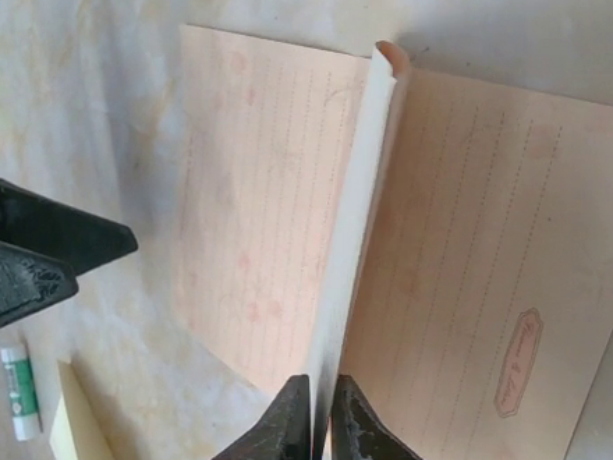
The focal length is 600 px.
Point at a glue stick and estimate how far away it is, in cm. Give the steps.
Position in the image: (14, 358)
Edge pixels: (13, 346), (30, 438)
Size in the image = √((30 - 13)² + (438 - 346)²) = 94 px
Real size ≈ 8.1 cm
Distance from the camera = focal length · real size / size in the image = 600 · 8.1 / 94 = 51.7 cm
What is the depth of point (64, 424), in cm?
47.0
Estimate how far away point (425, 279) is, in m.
0.188
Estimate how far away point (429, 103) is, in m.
0.176
